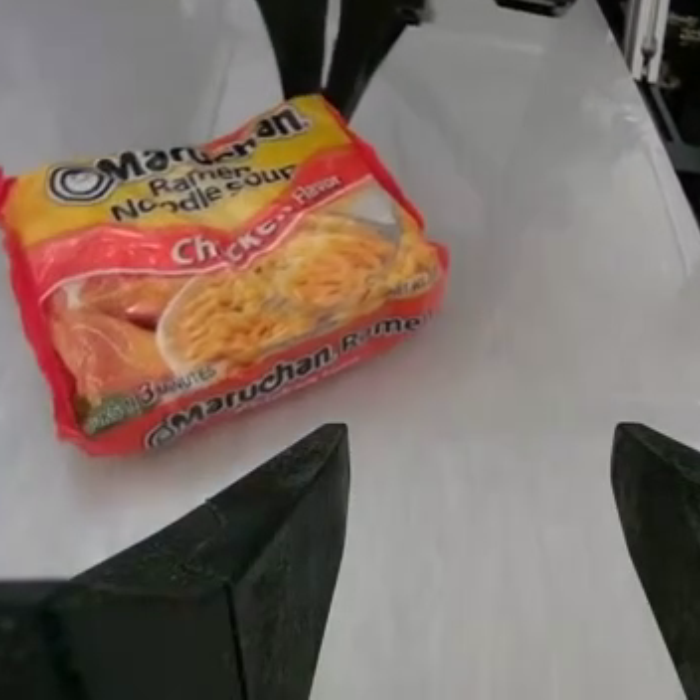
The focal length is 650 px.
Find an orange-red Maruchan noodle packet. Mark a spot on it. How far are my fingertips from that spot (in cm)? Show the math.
Where the fingertips would meet: at (484, 461), depth ≈ 11.0 cm
Orange-red Maruchan noodle packet: at (227, 265), depth ≈ 19.8 cm
Forward = object depth - fingertip depth = 19.8 - 11.0 = 8.8 cm
Right of the fingertips ≈ -7.1 cm
Down from the fingertips ≈ -4.5 cm
Straight-line distance = sqrt(forward^2 + right^2 + down^2) = sqrt(8.8^2 + (-7.1)^2 + (-4.5)^2) = 12.2 cm
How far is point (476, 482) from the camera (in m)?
0.213
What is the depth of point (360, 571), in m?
0.188
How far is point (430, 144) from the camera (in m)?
0.315
